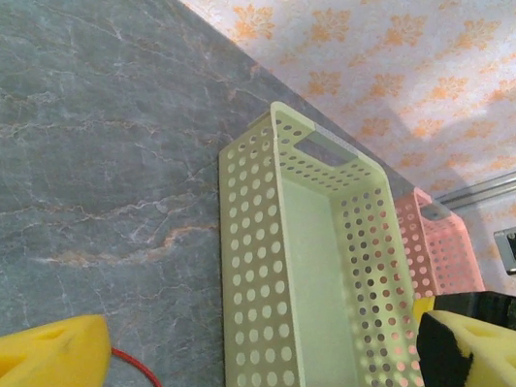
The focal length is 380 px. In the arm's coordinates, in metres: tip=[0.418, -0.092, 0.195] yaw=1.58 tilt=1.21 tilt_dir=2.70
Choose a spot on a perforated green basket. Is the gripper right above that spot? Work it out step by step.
Perforated green basket: pixel (321, 350)
Spot straight below the gripper: (8, 379)
Error right in the image ≈ 0.269 m
Error up in the image ≈ 0.044 m
Image right, in the arm's axes = (cos(yaw), sin(yaw)) = (cos(1.58), sin(1.58)) = (-0.009, 1.000)
Image up, in the arm's axes = (-sin(yaw), cos(yaw)) = (-1.000, -0.009)
Move = error right × image right + error up × image up = 0.269 × (-0.009, 1.000) + 0.044 × (-1.000, -0.009) = (-0.046, 0.269) m
New position = tip + move = (0.418, -0.092) + (-0.046, 0.269) = (0.372, 0.177) m
Distance to move = √((-0.046)² + 0.269²) = 0.273 m
Lined up (within 0.02 m)? 0.273 ≥ 0.02, so no
